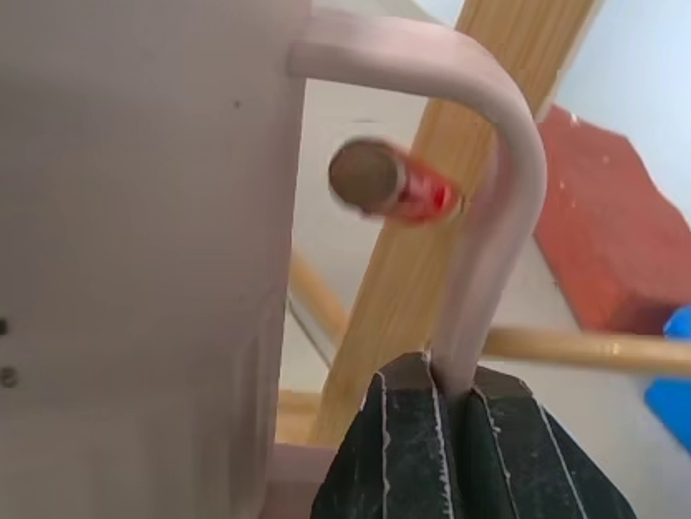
1. Distance of the red-tipped peg near 393,183 relative to the spot at pixel 279,40 in cm? Reply in plain English.
In the real scene, the spot at pixel 279,40 and the red-tipped peg near 393,183 are separated by 2.0 cm, point to point.
2. Find the real distance, not the image one, between the spot at pixel 428,136 and the spot at pixel 638,319. Use cm. Reply in plain English.
The estimated distance from the spot at pixel 638,319 to the spot at pixel 428,136 is 30.4 cm.
3. In the actual world, the spot at pixel 381,65 is how far from the spot at pixel 454,330 in cm? Reply in plain English.
The distance separating the spot at pixel 381,65 and the spot at pixel 454,330 is roughly 3.2 cm.
4. the camera and the red-tipped peg near 393,183 more than 6 cm apart? (yes/no)
Yes.
5. Pick the nearer of the spot at pixel 381,65 and the spot at pixel 428,136. Reply in plain English.
Of the two, the spot at pixel 381,65 and the spot at pixel 428,136, the one nearest the camera is the spot at pixel 381,65.
6. How far is the spot at pixel 463,271 from me, looking through this camera in cm? Reply in plain English.
The distance between the lens and the spot at pixel 463,271 is 7.9 cm.
7. How far into the scene is the spot at pixel 638,319, counting from the camera in cm? Reply in plain English.
In this image, the depth of the spot at pixel 638,319 is roughly 38.5 cm.
